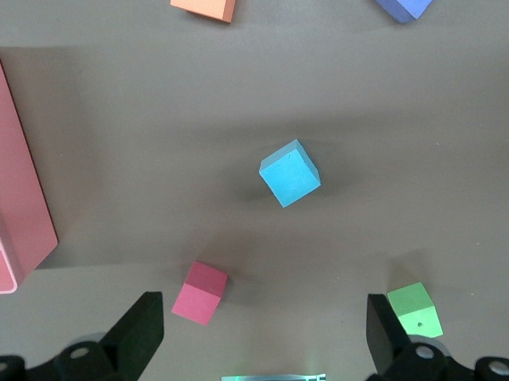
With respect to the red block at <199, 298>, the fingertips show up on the right side of the frame.
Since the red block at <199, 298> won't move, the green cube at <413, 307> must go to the left in the image to meet it.
